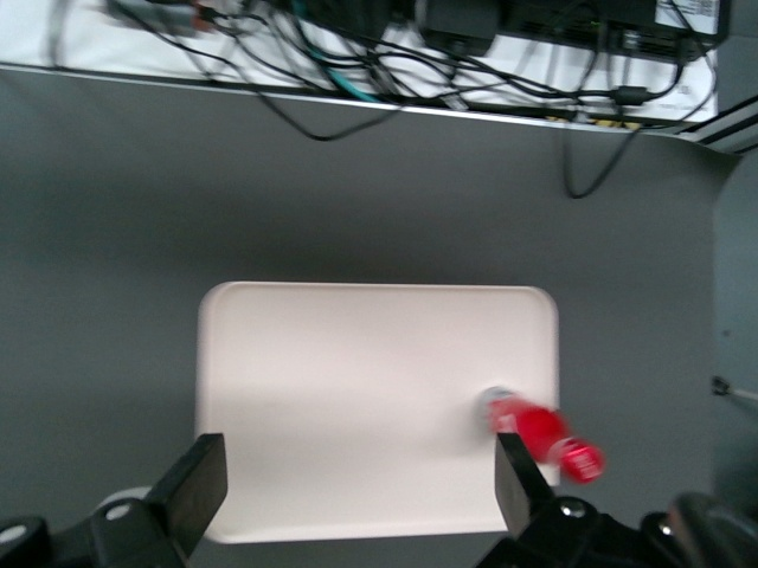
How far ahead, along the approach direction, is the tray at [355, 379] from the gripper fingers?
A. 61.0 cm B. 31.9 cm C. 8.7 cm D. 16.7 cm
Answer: B.
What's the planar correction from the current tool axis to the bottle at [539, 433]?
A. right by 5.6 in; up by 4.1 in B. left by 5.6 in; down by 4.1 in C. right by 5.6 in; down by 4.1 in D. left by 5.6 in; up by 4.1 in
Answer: C.
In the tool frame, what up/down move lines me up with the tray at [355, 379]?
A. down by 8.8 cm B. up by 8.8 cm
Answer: A.
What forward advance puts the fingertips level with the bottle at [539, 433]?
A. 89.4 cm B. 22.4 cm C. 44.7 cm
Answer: B.
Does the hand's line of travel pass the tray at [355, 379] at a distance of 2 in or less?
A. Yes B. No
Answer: B.
